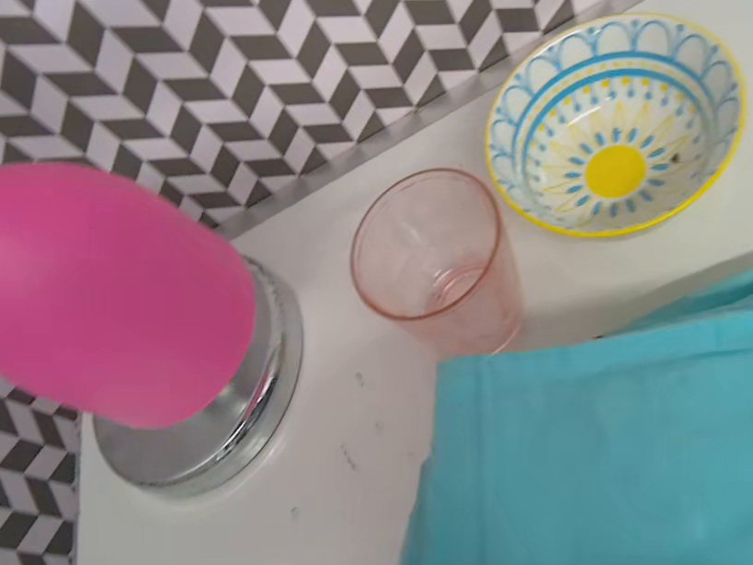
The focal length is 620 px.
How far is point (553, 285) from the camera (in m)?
0.339
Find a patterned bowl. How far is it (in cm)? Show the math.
Position in the image: (619, 109)
Edge pixels: (582, 25), (648, 225)
Apparent size = sqrt((648 - 582)^2 + (225 - 25)^2) = 211 px
True size ≈ 11.0 cm
Distance from the camera = focal length * true size / apparent size = 620 * 11.0 / 211 = 32.3 cm
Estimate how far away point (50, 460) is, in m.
0.467
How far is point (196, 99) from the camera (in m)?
0.388
